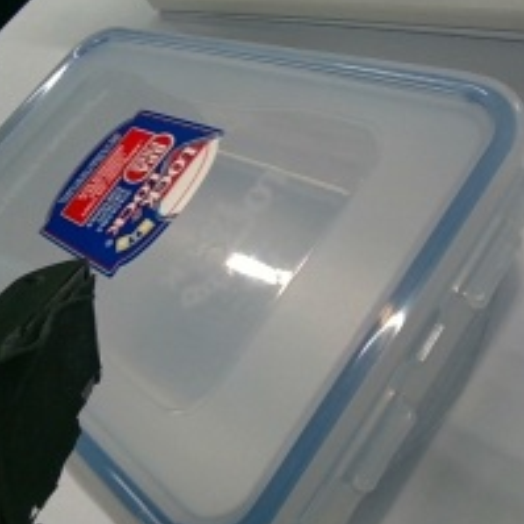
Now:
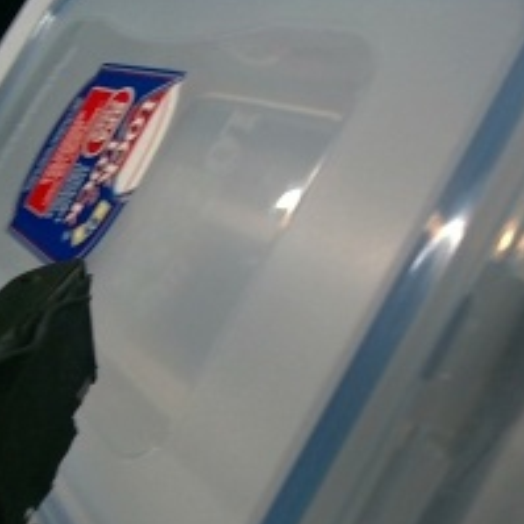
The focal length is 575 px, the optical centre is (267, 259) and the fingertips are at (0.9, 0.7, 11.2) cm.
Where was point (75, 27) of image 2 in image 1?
[105, 73]
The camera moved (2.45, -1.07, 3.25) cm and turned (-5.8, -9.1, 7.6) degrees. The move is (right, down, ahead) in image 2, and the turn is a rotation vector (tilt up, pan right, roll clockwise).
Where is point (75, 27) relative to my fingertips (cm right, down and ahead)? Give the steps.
Same point in image 1: (105, 73)
Lens distortion: small
Without the rotation = (105, 73) rotated by (5.8, 9.1, -7.6) degrees = (169, 32)
Parallax in x = 169 - 75 = 94 px
Pixels from centre = 169 - 267 = -98 px
Depth = (focal length × move right - pixels from centre × move ahead) / parallax = (575 × 2.45 - (-98) × 3.25) / 94 = (1408.75 - (-318.5)) / 94 = 1727.25 / 94 = 18.4 cm
Right of the camera = (x - centre x) × depth / focal length = (75 - 267) × 18.4 / 575 = -6.1 cm
Down from the camera = (y - centre y) × depth / focal length = (27 - 259) × 18.4 / 575 = -7.4 cm
From the fingertips = (right, down, depth) - fingertips = (-6.1, -7.4, 18.4) - (0.9, 0.7, 11.2) = (-7.0, -8.1, 7.2) cm
If I closed now, would that point be between the fingertips? no
